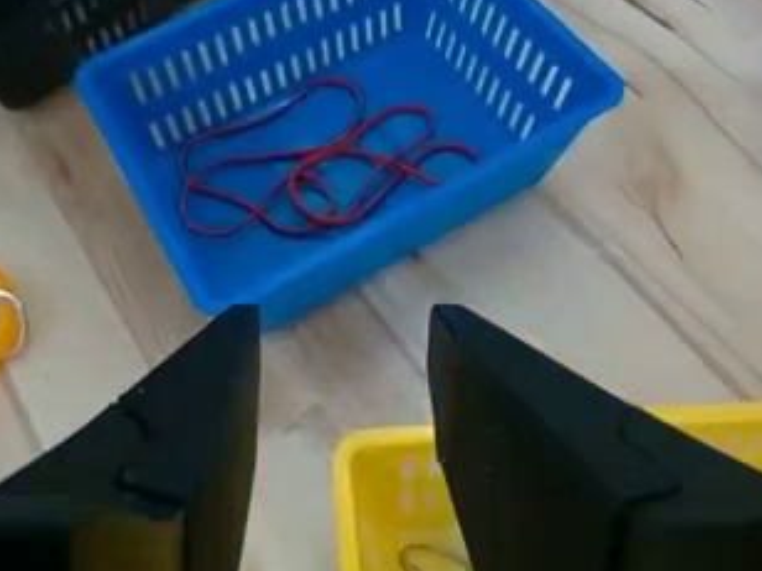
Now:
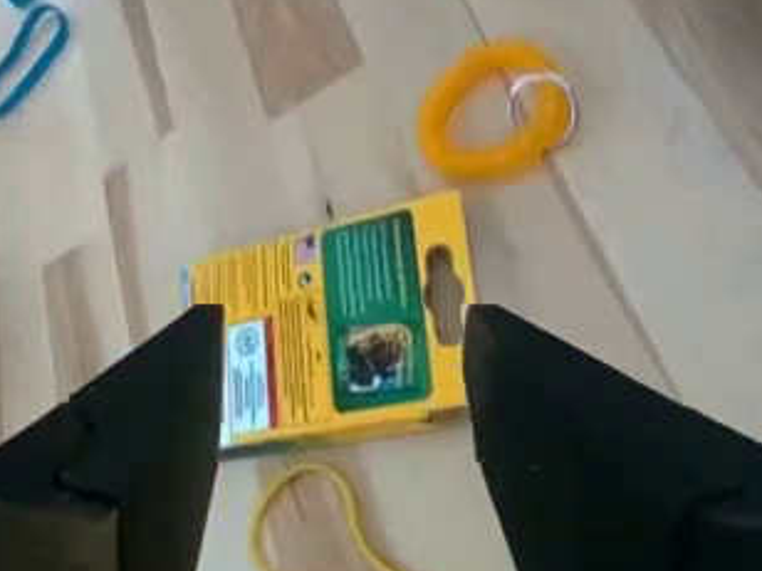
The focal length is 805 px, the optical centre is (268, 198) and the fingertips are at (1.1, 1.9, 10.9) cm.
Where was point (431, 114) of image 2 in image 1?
out of view
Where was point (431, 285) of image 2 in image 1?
out of view
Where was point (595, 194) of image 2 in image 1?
[39, 397]
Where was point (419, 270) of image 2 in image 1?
out of view
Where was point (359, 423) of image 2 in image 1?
out of view
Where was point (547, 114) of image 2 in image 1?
[2, 329]
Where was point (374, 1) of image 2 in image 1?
out of view
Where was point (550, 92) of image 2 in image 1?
[5, 309]
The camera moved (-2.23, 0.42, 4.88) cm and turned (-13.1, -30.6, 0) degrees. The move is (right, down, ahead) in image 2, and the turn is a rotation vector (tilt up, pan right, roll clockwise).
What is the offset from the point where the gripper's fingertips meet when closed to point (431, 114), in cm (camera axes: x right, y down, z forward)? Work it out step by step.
In image 1: out of view, so can't triangulate
Depth by eye ≈ 27.7 cm
Right of the camera = (x - centre x) × depth / focal length = (431 - 268) × 27.7 / 805 = 5.6 cm
Down from the camera = (y - centre y) × depth / focal length = (114 - 198) × 27.7 / 805 = -2.9 cm
From the fingertips = (right, down, depth) - fingertips = (5.6, -2.9, 27.7) - (1.1, 1.9, 10.9) = (4.5, -4.8, 16.8) cm
Would closing now pinch that exact spot? no
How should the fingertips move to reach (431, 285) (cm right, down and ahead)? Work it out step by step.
In image 1: out of view, so can't triangulate
Depth by eye ≈ 25.1 cm
Right of the camera = (x - centre x) × depth / focal length = (431 - 268) × 25.1 / 805 = 5.1 cm
Down from the camera = (y - centre y) × depth / focal length = (285 - 198) × 25.1 / 805 = 2.7 cm
From the fingertips = (right, down, depth) - fingertips = (5.1, 2.7, 25.1) - (1.1, 1.9, 10.9) = (4.0, 0.8, 14.2) cm
Would closing now pinch that exact spot? no
